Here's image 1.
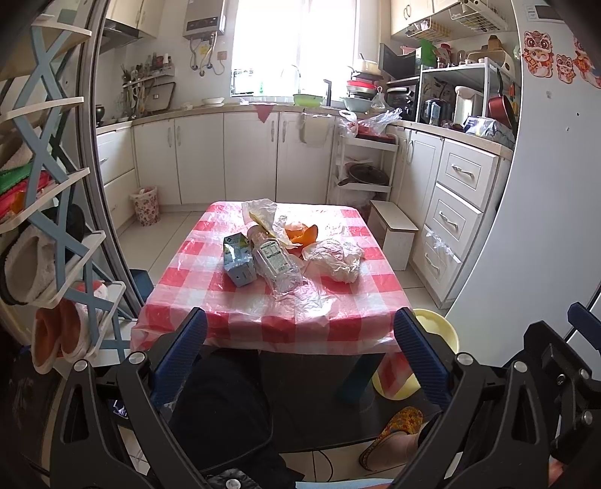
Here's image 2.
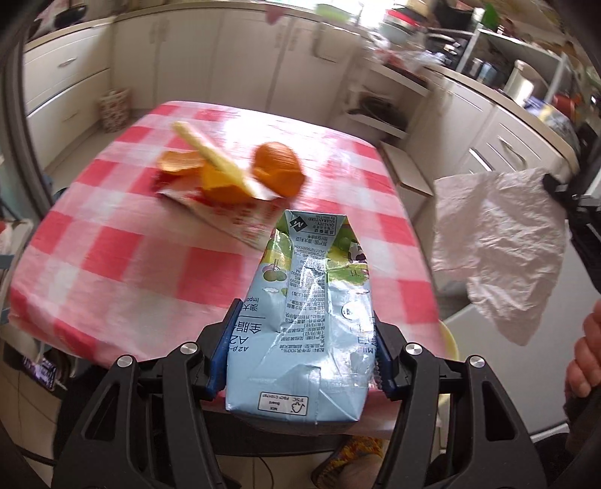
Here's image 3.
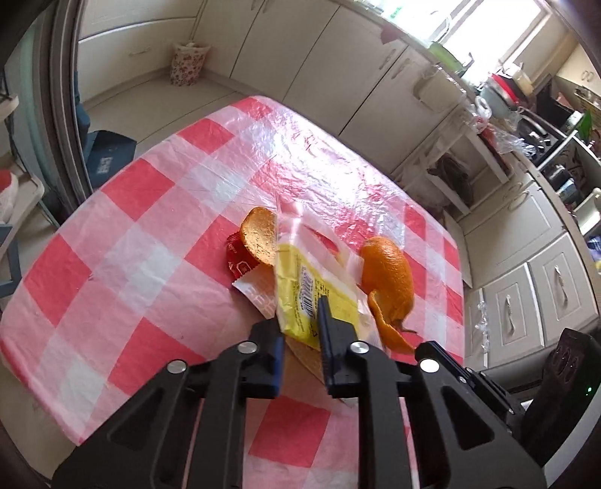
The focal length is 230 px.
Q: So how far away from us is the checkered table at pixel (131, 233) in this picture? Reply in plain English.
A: The distance from the camera to the checkered table at pixel (131, 233) comes out to 15.1 centimeters.
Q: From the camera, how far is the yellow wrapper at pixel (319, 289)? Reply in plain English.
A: The z-distance from the camera to the yellow wrapper at pixel (319, 289) is 13.0 centimeters.
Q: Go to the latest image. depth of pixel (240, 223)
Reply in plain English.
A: The depth of pixel (240, 223) is 20.5 centimeters.
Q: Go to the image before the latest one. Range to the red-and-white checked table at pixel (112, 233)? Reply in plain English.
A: The red-and-white checked table at pixel (112, 233) lies at roughly 18.1 centimeters from the camera.
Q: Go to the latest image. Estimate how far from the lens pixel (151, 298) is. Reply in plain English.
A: Pixel (151, 298) has a depth from the camera of 13.8 centimeters.
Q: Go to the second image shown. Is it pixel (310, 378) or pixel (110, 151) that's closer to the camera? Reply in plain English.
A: Of pixel (310, 378) and pixel (110, 151), the shallower in depth is pixel (310, 378).
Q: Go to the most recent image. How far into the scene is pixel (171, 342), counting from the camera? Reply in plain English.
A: From the look of it, pixel (171, 342) is 13.1 centimeters from the camera.
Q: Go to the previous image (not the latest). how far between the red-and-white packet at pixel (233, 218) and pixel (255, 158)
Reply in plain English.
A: The red-and-white packet at pixel (233, 218) and pixel (255, 158) are 9.9 centimeters apart.
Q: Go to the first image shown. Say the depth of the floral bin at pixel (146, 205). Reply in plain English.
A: From where the picture was taken, the floral bin at pixel (146, 205) is about 137.3 centimeters away.
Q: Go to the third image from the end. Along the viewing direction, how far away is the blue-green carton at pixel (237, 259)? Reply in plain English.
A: From the look of it, the blue-green carton at pixel (237, 259) is 42.4 centimeters from the camera.
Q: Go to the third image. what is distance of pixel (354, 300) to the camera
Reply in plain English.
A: From where the picture was taken, pixel (354, 300) is about 17.1 centimeters away.
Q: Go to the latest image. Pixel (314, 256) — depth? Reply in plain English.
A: The depth of pixel (314, 256) is 14.0 centimeters.
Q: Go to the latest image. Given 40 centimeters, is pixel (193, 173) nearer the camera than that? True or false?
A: true
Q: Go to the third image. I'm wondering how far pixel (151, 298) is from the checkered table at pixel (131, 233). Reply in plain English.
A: In the real scene, the checkered table at pixel (131, 233) and pixel (151, 298) are separated by 5.7 centimeters, point to point.
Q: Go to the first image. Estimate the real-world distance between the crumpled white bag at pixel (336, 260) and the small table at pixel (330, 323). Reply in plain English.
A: The distance from the crumpled white bag at pixel (336, 260) to the small table at pixel (330, 323) is 14.4 centimeters.
